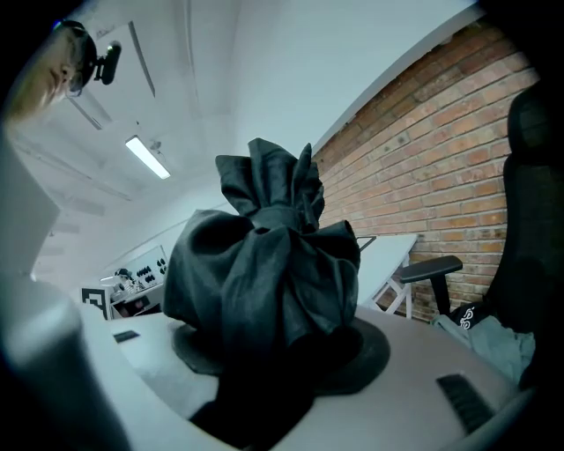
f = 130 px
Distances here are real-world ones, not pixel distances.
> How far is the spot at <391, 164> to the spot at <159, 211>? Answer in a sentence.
The 3D distance between the spot at <391, 164> and the spot at <159, 211> comes to 393.6 centimetres.
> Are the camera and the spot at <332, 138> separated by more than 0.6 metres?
Yes
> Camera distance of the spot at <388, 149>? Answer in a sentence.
In this image, the depth of the spot at <388, 149> is roughly 47.9 centimetres.
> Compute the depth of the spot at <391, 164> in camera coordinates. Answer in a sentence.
Seen from the camera, the spot at <391, 164> lies at a depth of 49.9 centimetres.
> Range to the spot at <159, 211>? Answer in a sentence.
The depth of the spot at <159, 211> is 245.6 centimetres.
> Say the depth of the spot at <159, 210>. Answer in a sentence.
In this image, the depth of the spot at <159, 210> is roughly 246.5 centimetres.
